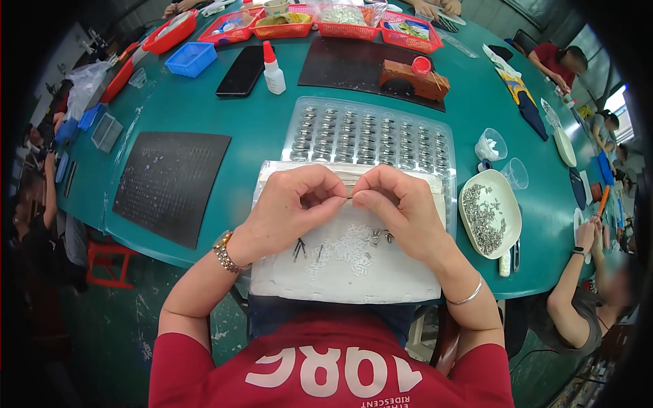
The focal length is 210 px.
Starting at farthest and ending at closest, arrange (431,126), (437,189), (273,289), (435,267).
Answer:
(431,126) > (437,189) > (273,289) > (435,267)

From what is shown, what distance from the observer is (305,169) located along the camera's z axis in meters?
0.204

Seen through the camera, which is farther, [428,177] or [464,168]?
[464,168]

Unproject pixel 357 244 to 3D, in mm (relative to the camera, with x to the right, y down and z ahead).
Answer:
(33, 30, 255)

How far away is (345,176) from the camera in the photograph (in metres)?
0.270

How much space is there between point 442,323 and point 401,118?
1.277 ft

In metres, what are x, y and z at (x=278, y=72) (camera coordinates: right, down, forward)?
(-0.091, -0.255, 0.289)

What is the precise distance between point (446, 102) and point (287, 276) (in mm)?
450

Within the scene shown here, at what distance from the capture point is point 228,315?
96.2 cm

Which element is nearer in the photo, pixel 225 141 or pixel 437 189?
pixel 437 189

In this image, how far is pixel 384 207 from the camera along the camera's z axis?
216 mm

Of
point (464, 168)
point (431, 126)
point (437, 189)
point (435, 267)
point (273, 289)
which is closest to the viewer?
point (435, 267)

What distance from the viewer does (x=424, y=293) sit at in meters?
0.249

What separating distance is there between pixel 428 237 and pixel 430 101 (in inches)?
12.38

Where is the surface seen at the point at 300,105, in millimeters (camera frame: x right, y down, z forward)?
(-50, -185, 302)

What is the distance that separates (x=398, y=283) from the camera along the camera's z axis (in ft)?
0.816

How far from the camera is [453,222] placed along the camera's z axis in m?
0.276

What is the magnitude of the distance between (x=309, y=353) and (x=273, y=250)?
141 mm

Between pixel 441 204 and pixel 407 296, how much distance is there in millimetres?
137

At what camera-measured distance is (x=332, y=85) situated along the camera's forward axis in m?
0.338

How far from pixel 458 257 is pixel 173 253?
1.371 feet

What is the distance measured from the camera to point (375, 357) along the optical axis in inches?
8.64
